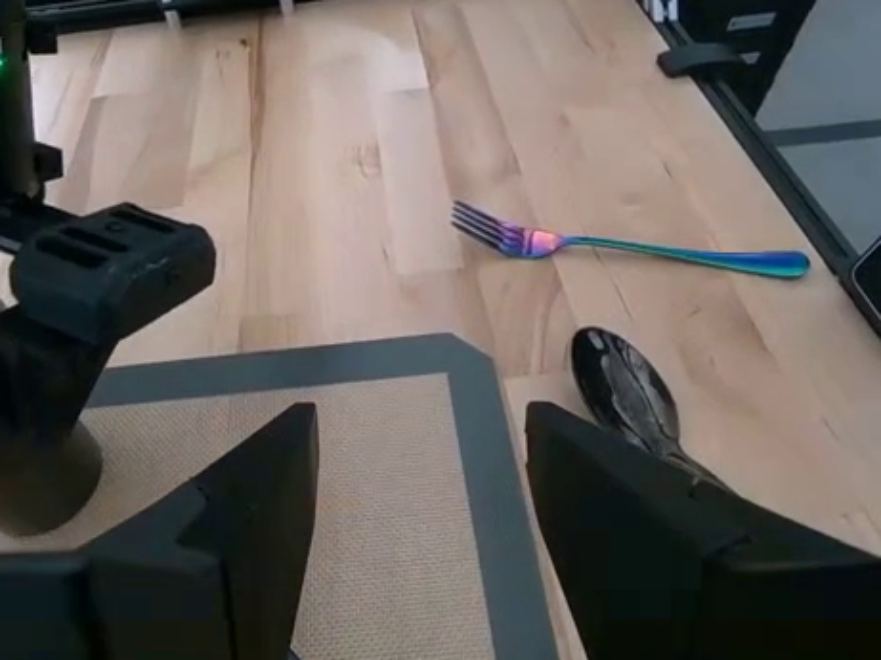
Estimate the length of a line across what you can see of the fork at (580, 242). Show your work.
Real size ~ 19.9 cm
Endpoints: (453, 224), (800, 275)
Size in the image = sqrt((800 - 453)**2 + (275 - 224)**2) = 351 px
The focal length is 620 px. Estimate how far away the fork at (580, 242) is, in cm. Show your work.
Depth = focal length * real size / size in the image = 620 * 19.9 / 351 = 35.2 cm
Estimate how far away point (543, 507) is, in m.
0.097
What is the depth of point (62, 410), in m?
0.218
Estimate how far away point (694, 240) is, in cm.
37.0
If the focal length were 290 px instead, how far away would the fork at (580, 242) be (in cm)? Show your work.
Depth = focal length * real size / size in the image = 290 * 19.9 / 351 = 16.4 cm
